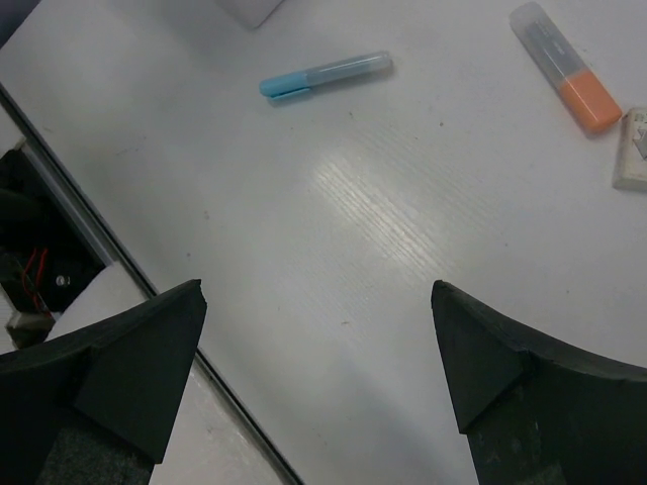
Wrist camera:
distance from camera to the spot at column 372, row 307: 31.1 centimeters
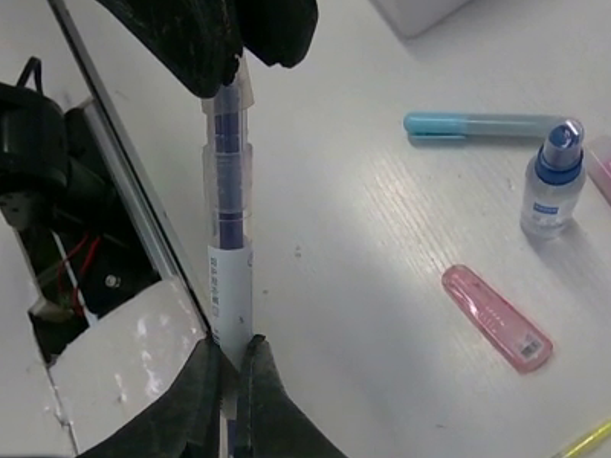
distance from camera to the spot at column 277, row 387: 10.7 centimeters
